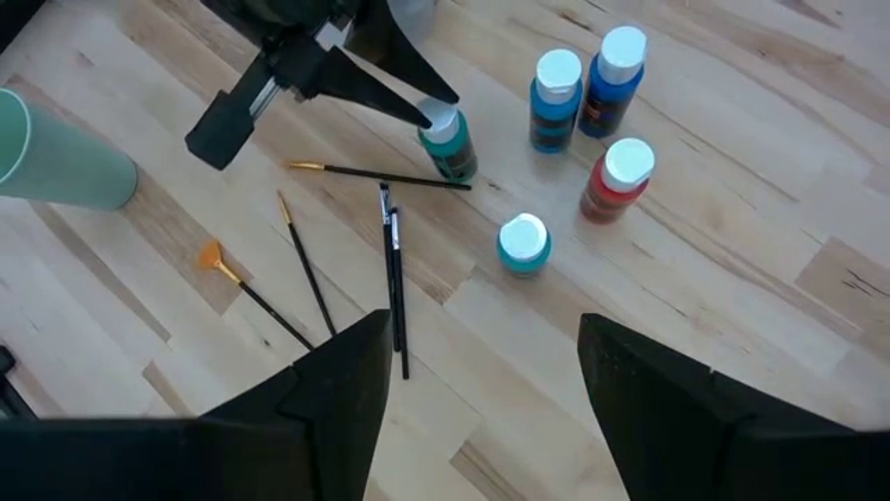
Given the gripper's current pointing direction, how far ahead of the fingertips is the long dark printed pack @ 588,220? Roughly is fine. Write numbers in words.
Not in this picture
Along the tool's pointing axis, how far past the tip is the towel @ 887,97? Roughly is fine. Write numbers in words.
Towel not visible
